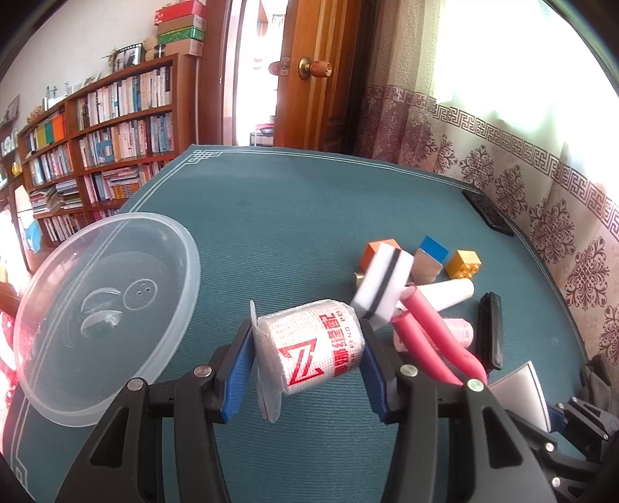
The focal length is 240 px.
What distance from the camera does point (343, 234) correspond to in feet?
0.899

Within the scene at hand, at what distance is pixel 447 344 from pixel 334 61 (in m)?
0.873

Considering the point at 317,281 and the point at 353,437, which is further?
the point at 317,281

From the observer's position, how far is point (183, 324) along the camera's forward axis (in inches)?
5.15

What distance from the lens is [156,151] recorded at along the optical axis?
0.959 m

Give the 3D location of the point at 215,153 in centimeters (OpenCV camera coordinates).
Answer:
(-19.5, -24.1, 45.0)

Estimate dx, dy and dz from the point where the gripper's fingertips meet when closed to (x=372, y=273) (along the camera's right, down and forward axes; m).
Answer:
(0.046, -0.029, 0.024)

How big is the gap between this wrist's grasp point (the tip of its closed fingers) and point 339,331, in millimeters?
39

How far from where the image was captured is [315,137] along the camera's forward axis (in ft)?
2.386

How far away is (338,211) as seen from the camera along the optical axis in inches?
12.21

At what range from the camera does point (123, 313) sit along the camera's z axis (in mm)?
160

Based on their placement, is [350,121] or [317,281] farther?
[350,121]

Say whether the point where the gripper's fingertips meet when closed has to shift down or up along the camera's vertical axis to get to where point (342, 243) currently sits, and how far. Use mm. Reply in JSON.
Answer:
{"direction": "up", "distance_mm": 58}

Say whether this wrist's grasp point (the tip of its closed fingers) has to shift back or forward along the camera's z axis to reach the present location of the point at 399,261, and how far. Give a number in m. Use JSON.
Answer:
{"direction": "forward", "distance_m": 0.026}

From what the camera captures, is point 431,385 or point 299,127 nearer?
point 431,385

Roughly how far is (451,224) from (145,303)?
421mm

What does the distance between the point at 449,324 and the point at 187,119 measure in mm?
1267

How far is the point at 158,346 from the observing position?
115mm

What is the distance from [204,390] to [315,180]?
1.183ft

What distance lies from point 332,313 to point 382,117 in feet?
2.486

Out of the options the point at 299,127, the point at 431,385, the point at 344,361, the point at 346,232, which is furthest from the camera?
the point at 299,127

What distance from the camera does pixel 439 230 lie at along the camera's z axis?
0.311 meters

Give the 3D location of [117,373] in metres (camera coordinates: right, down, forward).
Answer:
(-0.141, 0.082, 0.122)

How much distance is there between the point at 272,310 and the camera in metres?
0.188

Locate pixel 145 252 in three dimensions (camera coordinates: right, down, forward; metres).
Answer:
(-0.170, -0.013, 0.213)

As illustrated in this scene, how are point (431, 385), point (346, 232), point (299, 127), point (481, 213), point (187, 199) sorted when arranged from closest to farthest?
point (431, 385), point (346, 232), point (187, 199), point (481, 213), point (299, 127)

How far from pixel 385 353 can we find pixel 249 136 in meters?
3.289
